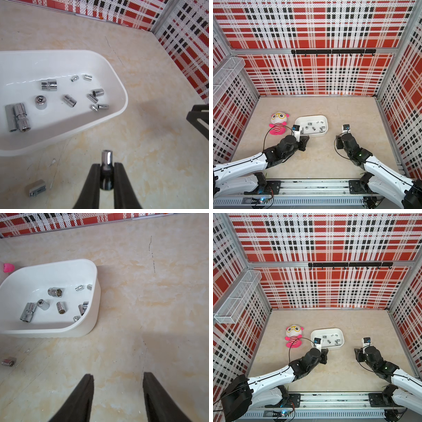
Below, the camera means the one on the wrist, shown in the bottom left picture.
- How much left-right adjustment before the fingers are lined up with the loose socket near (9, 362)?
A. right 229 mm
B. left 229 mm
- B
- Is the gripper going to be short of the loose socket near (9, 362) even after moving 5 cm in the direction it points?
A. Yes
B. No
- A
